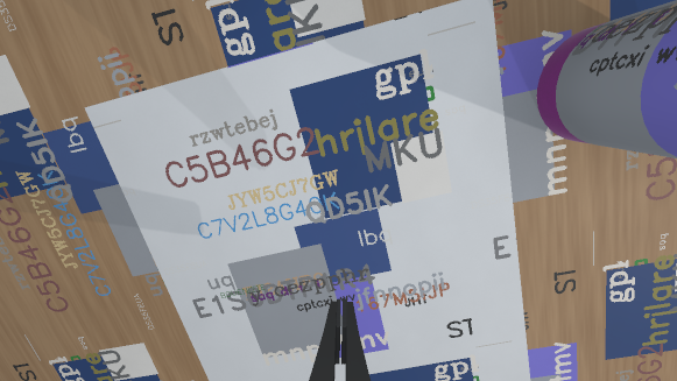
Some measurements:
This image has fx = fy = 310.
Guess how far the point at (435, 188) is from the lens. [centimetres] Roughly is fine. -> 17 cm from the camera.
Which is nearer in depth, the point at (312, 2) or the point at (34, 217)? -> The point at (312, 2) is the nearer one.
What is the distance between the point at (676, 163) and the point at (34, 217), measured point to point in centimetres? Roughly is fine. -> About 36 cm.
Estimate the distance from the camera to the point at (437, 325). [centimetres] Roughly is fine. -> Maybe 19 cm.
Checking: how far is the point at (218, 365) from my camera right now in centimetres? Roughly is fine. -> The depth is 21 cm.
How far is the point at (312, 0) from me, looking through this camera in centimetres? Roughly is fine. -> Close to 15 cm.
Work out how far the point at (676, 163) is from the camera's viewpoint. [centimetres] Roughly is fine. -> 16 cm, roughly.
